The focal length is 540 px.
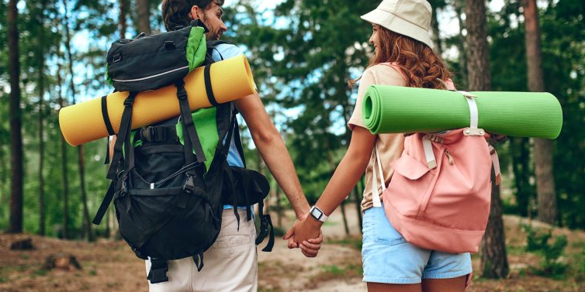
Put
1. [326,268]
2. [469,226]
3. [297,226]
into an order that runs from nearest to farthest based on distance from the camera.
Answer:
[469,226], [297,226], [326,268]

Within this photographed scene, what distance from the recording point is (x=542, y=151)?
1772 cm

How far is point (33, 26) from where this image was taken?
1638 cm

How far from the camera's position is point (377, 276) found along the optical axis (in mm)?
2347

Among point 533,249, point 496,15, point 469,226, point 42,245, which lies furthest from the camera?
point 496,15

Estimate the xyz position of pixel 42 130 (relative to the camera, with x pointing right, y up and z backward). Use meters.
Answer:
(-9.89, 0.61, -21.29)

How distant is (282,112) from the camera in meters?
21.9

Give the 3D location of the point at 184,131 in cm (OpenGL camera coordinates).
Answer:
(-46, 6, -227)

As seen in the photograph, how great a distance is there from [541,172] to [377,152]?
1729cm

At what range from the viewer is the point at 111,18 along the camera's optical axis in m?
18.4

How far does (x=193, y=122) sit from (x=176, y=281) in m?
0.73

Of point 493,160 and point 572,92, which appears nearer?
point 493,160

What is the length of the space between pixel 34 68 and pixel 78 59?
235 centimetres

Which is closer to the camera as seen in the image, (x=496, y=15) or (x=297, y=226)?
(x=297, y=226)

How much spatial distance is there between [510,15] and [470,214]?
1967 centimetres

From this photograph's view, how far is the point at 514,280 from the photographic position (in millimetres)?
8166

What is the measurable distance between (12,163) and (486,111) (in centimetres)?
1607

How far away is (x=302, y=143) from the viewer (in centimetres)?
1913

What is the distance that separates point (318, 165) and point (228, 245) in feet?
55.8

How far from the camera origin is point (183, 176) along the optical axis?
225 centimetres

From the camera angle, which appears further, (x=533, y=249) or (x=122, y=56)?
(x=533, y=249)

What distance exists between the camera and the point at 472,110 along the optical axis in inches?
86.1

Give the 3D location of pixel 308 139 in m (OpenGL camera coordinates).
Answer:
(0.56, 0.24, -18.91)
